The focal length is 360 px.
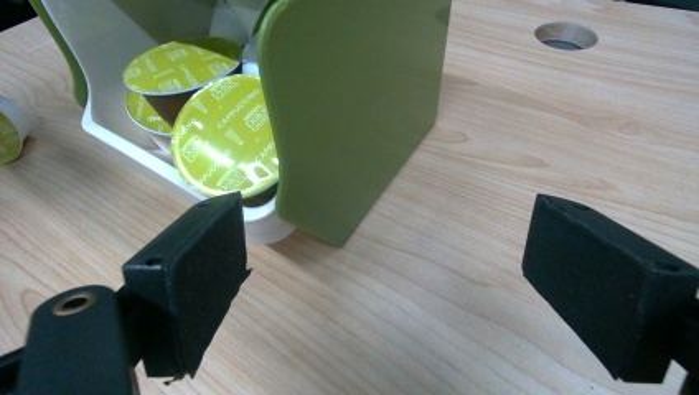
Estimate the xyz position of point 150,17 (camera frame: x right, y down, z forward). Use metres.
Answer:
(-0.106, -0.096, 0.190)

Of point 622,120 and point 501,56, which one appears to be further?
point 501,56

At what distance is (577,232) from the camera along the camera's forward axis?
7.6cm

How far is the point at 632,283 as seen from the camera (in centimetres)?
6.3

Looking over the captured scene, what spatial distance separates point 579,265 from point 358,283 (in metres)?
0.12

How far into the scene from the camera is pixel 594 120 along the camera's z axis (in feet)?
0.79

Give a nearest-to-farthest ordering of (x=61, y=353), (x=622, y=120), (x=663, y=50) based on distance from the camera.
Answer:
1. (x=61, y=353)
2. (x=622, y=120)
3. (x=663, y=50)

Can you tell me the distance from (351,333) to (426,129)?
0.453 ft

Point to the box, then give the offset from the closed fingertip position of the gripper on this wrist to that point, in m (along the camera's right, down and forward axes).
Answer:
(355, 99), offset (-0.006, -0.045, 0.030)

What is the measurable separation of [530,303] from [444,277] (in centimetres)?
4.0

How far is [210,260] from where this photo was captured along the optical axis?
0.07 meters

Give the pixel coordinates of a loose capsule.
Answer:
(7, 129)

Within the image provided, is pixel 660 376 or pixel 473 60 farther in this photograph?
pixel 473 60

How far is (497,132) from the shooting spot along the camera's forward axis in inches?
9.44

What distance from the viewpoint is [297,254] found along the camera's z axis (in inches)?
7.59

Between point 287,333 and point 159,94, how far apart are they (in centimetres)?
11.8

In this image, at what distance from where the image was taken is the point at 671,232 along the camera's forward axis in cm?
18.3

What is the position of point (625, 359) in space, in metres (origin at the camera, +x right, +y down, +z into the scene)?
(0.050, 0.030, 0.065)

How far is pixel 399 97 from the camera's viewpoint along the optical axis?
0.18 m
